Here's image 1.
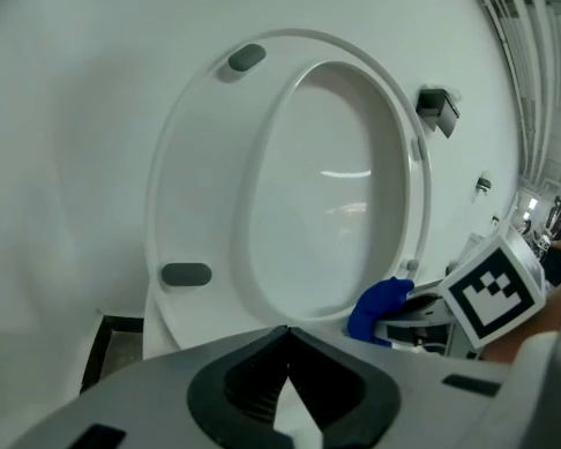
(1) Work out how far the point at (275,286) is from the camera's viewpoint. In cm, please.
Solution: 18.0 centimeters
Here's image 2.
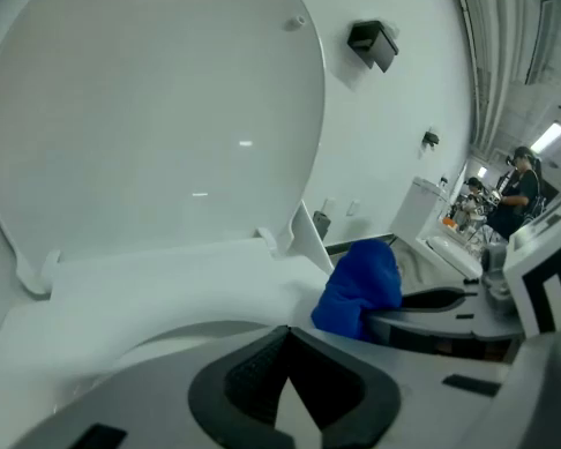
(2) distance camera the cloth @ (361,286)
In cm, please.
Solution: 13.4 centimeters
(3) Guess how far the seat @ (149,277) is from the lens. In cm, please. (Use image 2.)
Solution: 13.1 centimeters
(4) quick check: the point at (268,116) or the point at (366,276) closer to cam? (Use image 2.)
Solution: the point at (366,276)
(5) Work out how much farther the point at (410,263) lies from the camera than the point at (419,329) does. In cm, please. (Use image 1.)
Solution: 11.7 centimeters
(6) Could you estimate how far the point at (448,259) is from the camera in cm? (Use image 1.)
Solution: 118.5 centimeters
